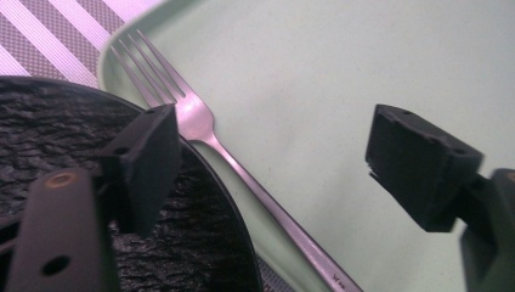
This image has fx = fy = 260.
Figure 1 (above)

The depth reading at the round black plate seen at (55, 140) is 11.7 centimeters.
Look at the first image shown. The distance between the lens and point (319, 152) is 15.2 centimeters.
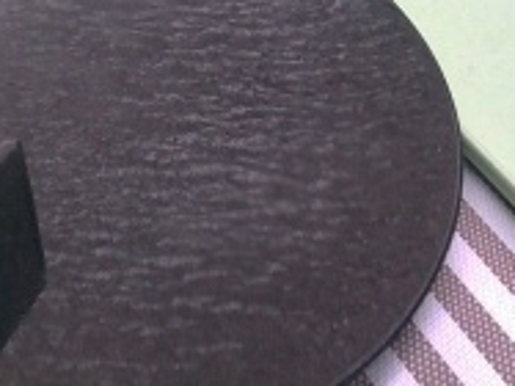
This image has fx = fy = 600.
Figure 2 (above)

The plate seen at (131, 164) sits 19.1 centimeters from the camera.
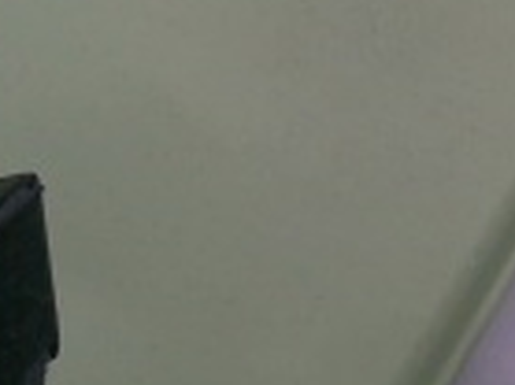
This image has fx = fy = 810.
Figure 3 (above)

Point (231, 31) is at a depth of 17.9 centimeters.
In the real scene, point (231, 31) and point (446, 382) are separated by 8.8 centimeters, point to point.
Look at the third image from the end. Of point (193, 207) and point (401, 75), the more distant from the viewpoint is point (401, 75).
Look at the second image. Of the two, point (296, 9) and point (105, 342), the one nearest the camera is point (105, 342).
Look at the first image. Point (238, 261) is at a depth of 11.3 centimeters.
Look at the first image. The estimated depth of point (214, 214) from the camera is 11.7 centimeters.
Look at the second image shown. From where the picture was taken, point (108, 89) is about 20.6 centimeters away.
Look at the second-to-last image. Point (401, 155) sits 18.9 centimeters from the camera.
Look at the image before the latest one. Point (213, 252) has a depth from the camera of 17.4 centimeters.
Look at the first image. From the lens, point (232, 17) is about 16.7 centimeters away.
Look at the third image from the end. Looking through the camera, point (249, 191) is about 14.2 centimeters away.
